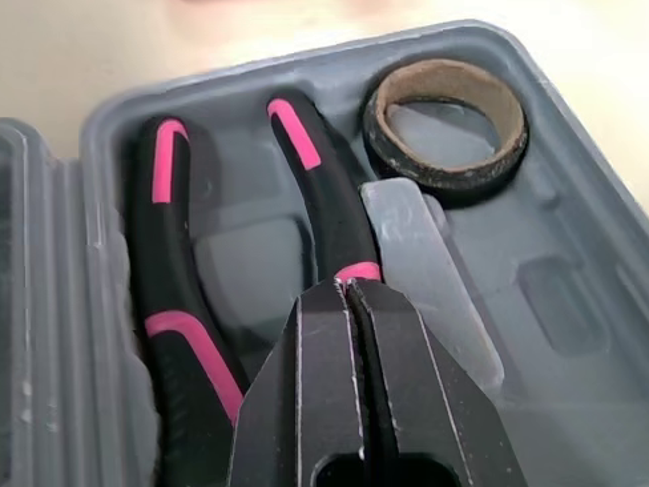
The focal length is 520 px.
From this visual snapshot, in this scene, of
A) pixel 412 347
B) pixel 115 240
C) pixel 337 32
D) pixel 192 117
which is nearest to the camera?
pixel 412 347

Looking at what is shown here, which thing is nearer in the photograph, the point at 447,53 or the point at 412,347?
the point at 412,347

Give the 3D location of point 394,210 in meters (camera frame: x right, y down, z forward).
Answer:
(0.016, -0.007, 0.121)

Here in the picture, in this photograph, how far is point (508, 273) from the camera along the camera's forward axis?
126 mm

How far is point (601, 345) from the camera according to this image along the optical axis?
0.12m

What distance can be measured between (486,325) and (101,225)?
8.8 centimetres

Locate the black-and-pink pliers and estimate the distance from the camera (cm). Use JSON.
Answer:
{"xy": [170, 347], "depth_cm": 9.9}

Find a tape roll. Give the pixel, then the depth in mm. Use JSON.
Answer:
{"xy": [448, 127], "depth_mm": 143}

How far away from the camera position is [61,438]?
0.09 metres

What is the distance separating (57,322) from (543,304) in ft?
0.34

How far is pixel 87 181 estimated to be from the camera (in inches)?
4.56

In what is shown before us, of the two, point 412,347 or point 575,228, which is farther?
point 575,228

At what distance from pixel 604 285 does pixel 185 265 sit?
93mm

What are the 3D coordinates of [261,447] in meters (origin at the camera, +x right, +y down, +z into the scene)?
(-0.007, 0.023, 0.057)

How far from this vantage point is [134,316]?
10.4 cm

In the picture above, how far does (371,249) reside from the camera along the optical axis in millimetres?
112

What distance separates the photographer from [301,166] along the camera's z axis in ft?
0.41

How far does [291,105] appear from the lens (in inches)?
5.26

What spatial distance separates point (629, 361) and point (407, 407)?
7.6 centimetres
